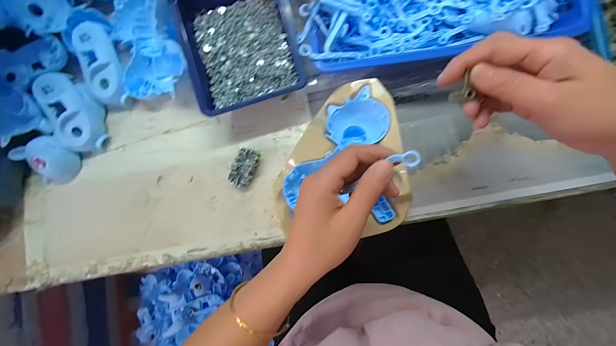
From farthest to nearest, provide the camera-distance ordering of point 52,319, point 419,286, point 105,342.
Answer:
1. point 105,342
2. point 52,319
3. point 419,286

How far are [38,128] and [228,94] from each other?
0.295 m

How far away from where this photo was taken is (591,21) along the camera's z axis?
275 millimetres

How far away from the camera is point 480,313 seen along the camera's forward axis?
0.436m

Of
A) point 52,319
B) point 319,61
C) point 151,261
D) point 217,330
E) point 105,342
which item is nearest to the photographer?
point 217,330

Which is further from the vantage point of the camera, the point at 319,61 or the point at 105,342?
the point at 105,342

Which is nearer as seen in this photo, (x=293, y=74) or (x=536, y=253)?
(x=293, y=74)

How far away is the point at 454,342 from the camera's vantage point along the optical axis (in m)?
0.234

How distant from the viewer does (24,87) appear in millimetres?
378

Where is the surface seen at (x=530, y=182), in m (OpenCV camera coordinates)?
(0.280, 0.012, 0.334)

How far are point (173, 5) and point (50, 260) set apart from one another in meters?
0.420

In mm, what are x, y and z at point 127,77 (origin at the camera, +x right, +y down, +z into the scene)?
(-268, -141, 393)

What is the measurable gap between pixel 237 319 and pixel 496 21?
398 mm

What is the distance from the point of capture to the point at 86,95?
39.7 cm

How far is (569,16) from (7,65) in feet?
2.399

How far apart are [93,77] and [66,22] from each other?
3.96 inches

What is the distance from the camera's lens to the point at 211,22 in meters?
0.355

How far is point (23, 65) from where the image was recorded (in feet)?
1.303

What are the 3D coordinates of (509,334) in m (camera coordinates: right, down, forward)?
(0.702, 0.563, 0.927)

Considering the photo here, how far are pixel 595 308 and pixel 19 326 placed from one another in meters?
1.802

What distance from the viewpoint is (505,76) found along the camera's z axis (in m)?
0.201

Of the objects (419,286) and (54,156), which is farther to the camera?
(419,286)

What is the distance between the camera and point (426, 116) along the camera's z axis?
35.3 cm
